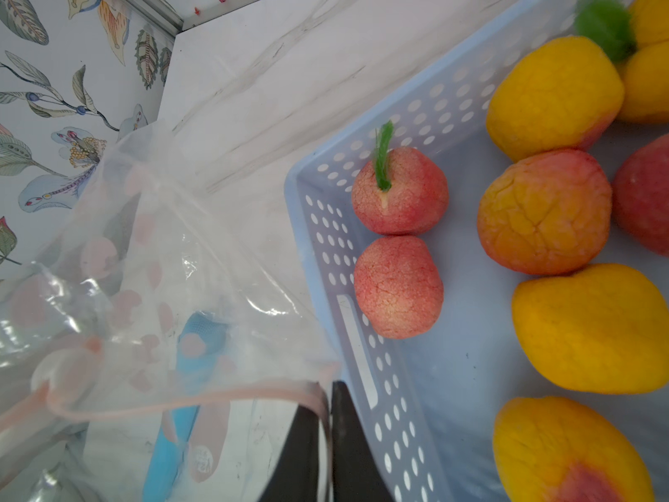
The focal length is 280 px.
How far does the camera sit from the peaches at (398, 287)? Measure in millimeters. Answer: About 175 mm.
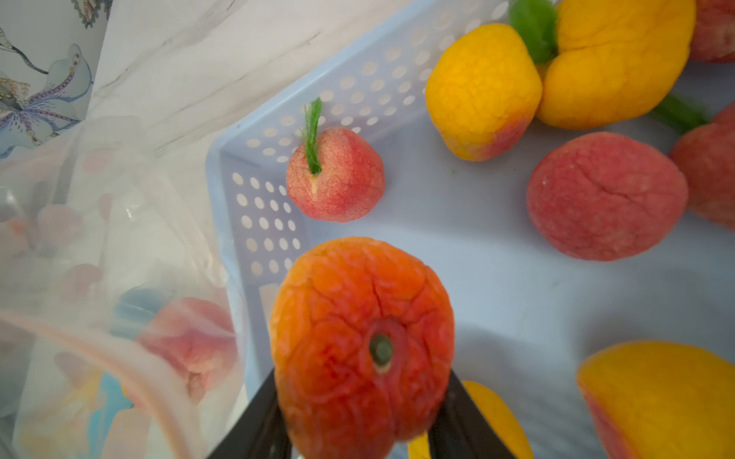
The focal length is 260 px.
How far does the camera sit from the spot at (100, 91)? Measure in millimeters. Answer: About 381 mm.
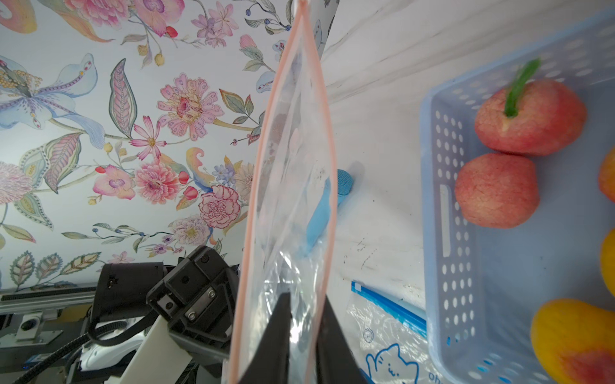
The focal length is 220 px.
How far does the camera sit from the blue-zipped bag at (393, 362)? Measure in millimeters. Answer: About 310 mm.
